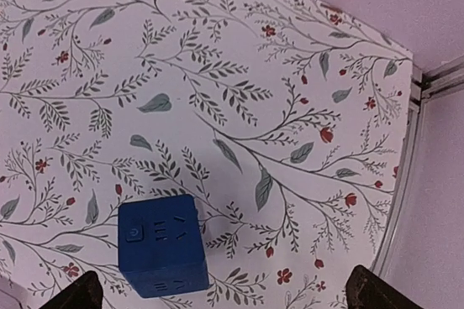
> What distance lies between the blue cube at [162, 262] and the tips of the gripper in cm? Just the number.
9.6
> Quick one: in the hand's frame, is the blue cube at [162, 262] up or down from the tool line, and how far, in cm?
down 6.0
